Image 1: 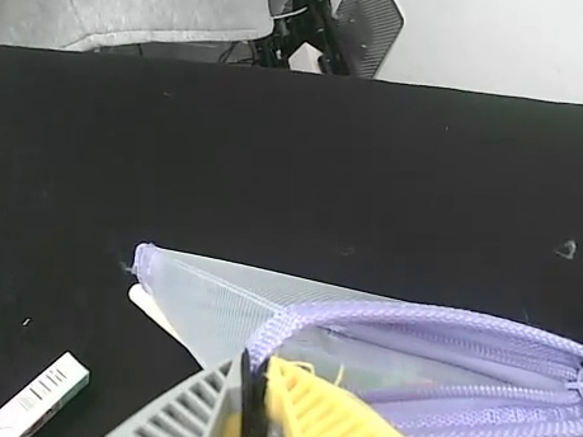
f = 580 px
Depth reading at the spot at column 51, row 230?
0.330 m.
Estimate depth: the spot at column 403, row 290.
0.385 m.
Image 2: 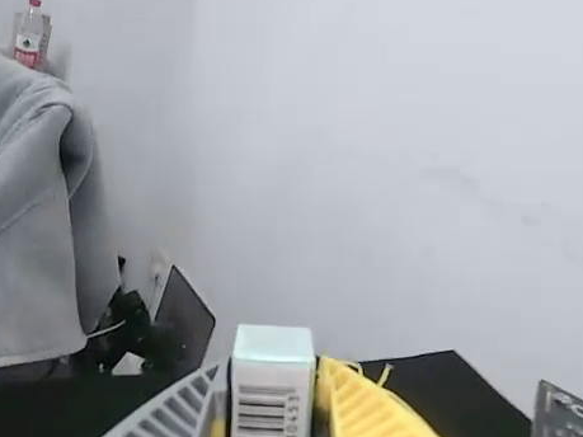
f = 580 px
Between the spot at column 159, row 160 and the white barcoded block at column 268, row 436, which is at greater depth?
The spot at column 159, row 160.
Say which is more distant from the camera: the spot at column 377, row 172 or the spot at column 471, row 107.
The spot at column 377, row 172.
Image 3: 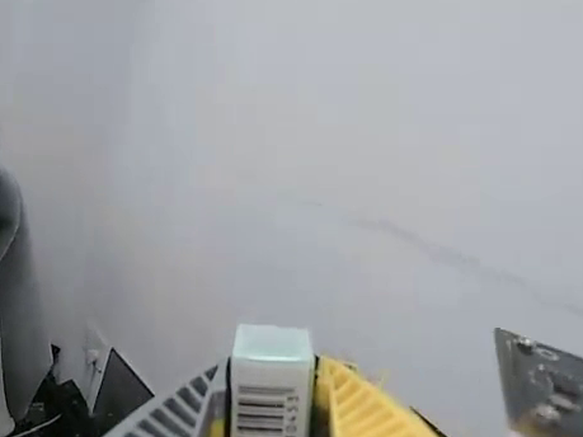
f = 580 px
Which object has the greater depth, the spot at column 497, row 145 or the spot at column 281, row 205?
The spot at column 281, row 205.
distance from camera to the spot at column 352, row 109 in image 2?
0.924 m.
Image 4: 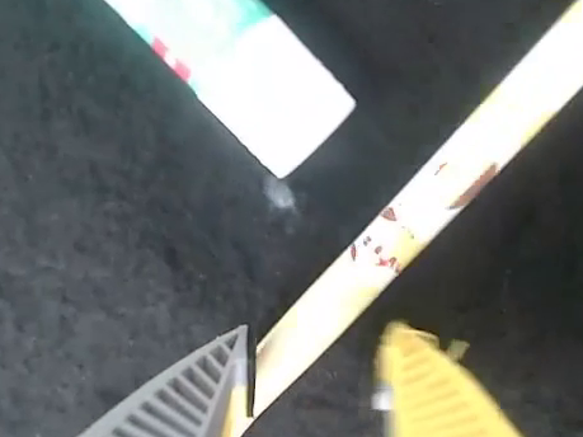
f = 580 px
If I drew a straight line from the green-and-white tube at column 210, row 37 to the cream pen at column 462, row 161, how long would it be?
0.058 m.
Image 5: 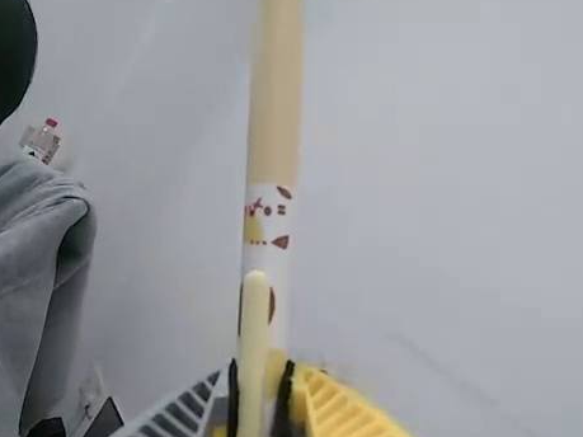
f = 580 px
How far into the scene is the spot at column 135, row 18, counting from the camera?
1.648 m.
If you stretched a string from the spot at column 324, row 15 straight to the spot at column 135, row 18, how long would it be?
0.677 m.
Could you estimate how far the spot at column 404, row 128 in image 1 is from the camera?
0.464 m.
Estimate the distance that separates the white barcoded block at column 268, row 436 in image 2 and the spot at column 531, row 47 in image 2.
0.688 m.
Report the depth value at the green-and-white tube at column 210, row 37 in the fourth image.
0.112 m.
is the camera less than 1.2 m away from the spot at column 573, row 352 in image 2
Yes.
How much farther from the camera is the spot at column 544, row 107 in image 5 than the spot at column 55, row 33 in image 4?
0.668 m.
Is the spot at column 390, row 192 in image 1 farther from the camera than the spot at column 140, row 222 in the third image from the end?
No.
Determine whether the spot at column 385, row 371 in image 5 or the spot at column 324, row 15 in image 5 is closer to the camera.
The spot at column 385, row 371 in image 5.
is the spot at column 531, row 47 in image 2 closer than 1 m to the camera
Yes.
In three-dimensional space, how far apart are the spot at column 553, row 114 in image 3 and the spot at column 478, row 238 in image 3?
0.156 m.
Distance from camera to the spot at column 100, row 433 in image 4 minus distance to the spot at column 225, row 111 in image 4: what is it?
-0.023 m.
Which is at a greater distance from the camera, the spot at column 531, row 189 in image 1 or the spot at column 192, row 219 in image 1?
The spot at column 531, row 189 in image 1.
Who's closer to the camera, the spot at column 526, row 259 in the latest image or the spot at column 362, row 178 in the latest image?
The spot at column 526, row 259 in the latest image.
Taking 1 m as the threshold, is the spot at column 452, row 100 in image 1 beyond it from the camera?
No.
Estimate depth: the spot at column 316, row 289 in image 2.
0.984 m.
